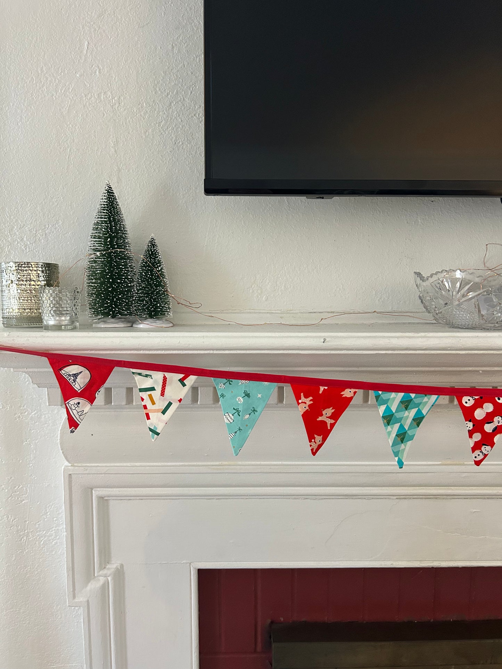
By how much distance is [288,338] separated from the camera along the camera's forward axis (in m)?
0.71

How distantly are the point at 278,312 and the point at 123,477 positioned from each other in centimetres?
46

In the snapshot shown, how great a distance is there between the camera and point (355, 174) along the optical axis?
792 mm

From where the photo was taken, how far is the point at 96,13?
0.84m

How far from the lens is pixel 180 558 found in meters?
0.90

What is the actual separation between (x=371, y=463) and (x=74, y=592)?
672 millimetres

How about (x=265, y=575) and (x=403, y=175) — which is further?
(x=265, y=575)

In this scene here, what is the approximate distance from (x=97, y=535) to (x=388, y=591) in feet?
2.16

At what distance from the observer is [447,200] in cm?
89

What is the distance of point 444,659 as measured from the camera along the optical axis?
0.97 meters

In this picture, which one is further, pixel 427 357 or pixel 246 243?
pixel 246 243

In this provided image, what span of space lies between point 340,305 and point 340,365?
0.18 m

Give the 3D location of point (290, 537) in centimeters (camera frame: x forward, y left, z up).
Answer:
(90, -8, -43)

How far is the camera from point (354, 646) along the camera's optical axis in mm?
956

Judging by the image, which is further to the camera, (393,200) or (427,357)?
(393,200)

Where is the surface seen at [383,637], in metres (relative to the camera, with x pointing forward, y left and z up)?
(0.96, -0.30, -0.68)

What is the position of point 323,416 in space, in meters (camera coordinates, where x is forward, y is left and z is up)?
(0.72, -0.12, -0.14)

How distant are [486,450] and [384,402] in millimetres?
186

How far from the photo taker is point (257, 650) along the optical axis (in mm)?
979

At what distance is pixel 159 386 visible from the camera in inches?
28.2

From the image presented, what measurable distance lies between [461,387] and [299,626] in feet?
2.15
